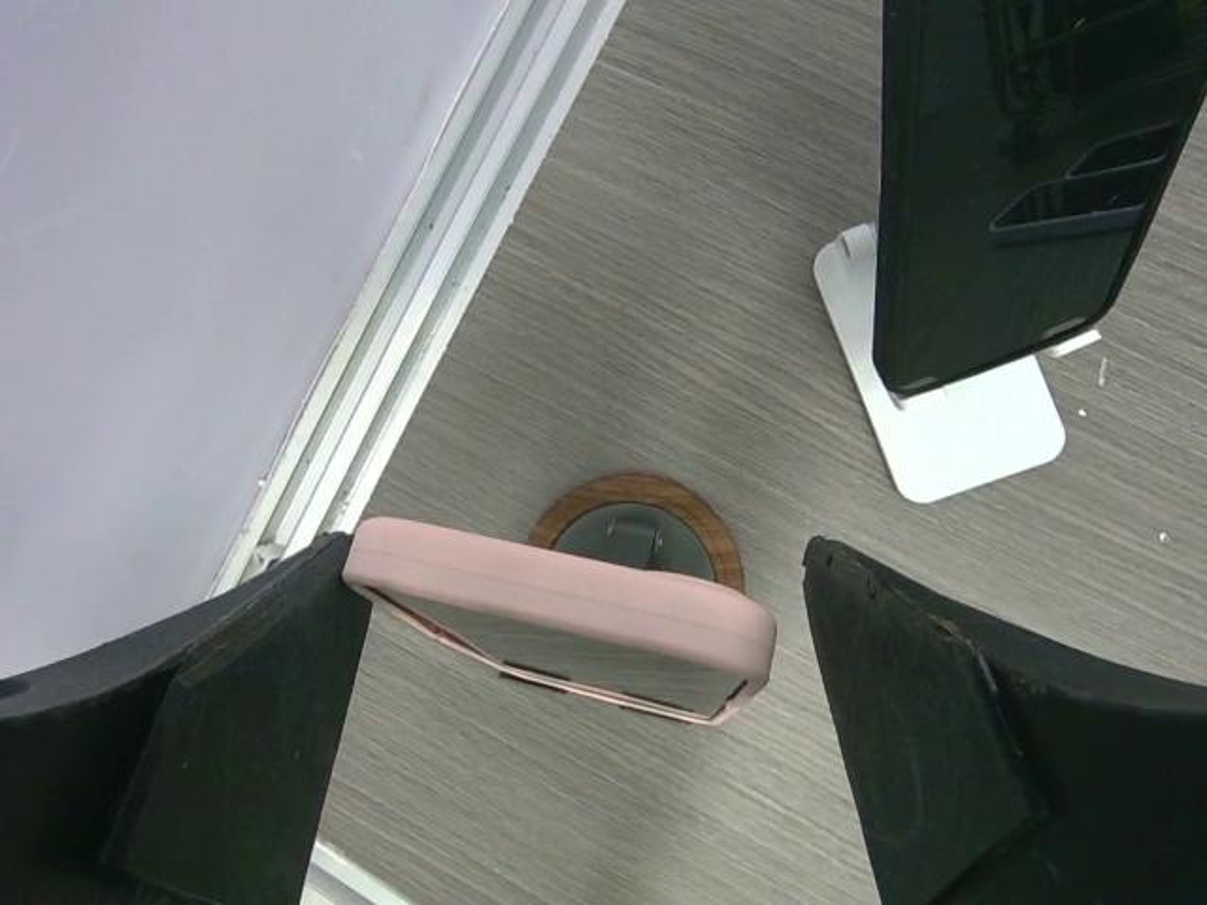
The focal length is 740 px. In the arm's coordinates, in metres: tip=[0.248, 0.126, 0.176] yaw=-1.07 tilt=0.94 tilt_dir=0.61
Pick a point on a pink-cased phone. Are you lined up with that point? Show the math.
Pink-cased phone: at (668, 645)
Going straight down, the gripper lands at: (588, 547)
Offset right in the picture: about 0.018 m
Offset up in the picture: about -0.013 m
Picture right, in the arm's axes = (cos(yaw), sin(yaw)) = (cos(-1.07), sin(-1.07)) = (0.480, -0.877)
Picture up, in the arm's axes = (-sin(yaw), cos(yaw)) = (0.877, 0.480)
Move = offset right * picture right + offset up * picture up = 0.018 * (0.480, -0.877) + (-0.013) * (0.877, 0.480) = (-0.003, -0.022) m
Target = tip + move = (0.248, 0.126) + (-0.003, -0.022) = (0.245, 0.104) m
Length of the move = sqrt((-0.003)^2 + (-0.022)^2) = 0.022 m
Lined up (within 0.02 m)? 0.022 >= 0.02, so no
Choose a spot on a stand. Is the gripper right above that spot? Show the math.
Stand: at (957, 438)
Going straight down, the gripper lands at: (588, 547)
Offset right in the picture: about 0.120 m
Offset up in the picture: about 0.032 m
Picture right, in the arm's axes = (cos(yaw), sin(yaw)) = (cos(-1.07), sin(-1.07)) = (0.480, -0.877)
Picture up, in the arm's axes = (-sin(yaw), cos(yaw)) = (0.877, 0.480)
Move = offset right * picture right + offset up * picture up = 0.120 * (0.480, -0.877) + 0.032 * (0.877, 0.480) = (0.086, -0.090) m
Target = tip + move = (0.248, 0.126) + (0.086, -0.090) = (0.334, 0.036) m
Length of the move = sqrt(0.086^2 + (-0.090)^2) = 0.124 m
Lined up (within 0.02 m)? 0.124 >= 0.02, so no
